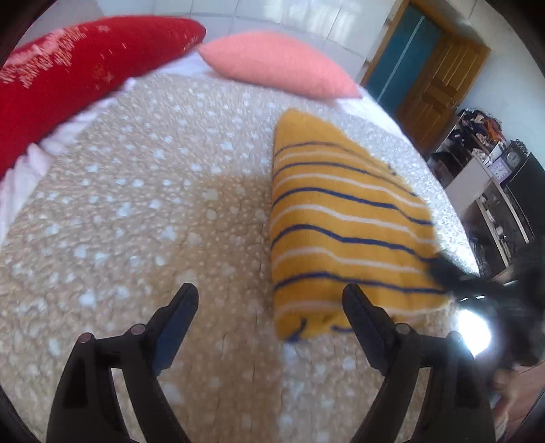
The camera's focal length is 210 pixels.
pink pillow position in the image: column 279, row 63
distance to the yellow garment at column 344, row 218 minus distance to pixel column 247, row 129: -5.3 inches
